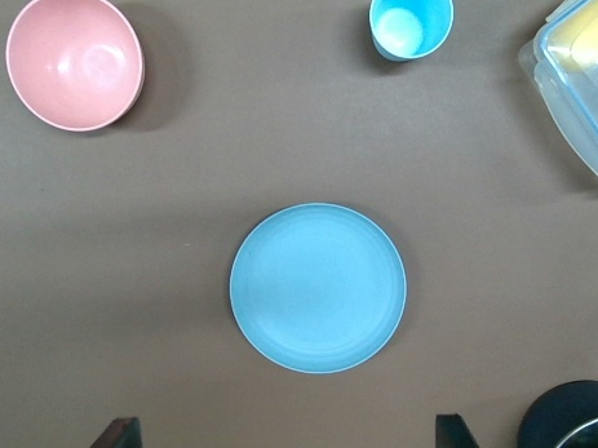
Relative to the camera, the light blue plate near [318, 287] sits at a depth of 23.1 in.
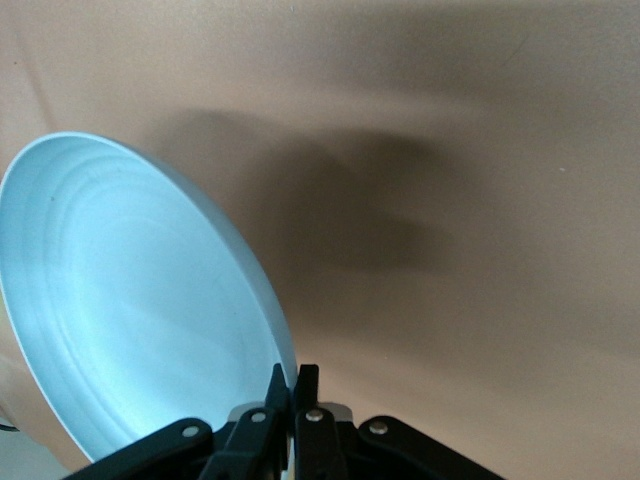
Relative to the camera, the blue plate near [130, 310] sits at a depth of 8.7 in.
